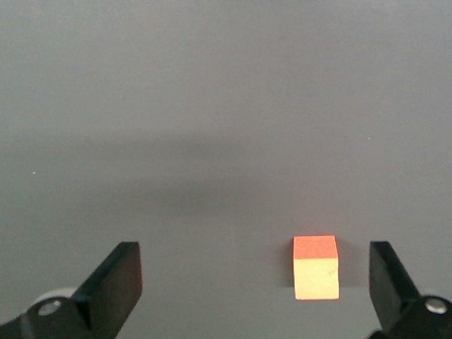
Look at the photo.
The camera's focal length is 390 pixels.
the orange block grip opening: 6 cm
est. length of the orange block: 8 cm
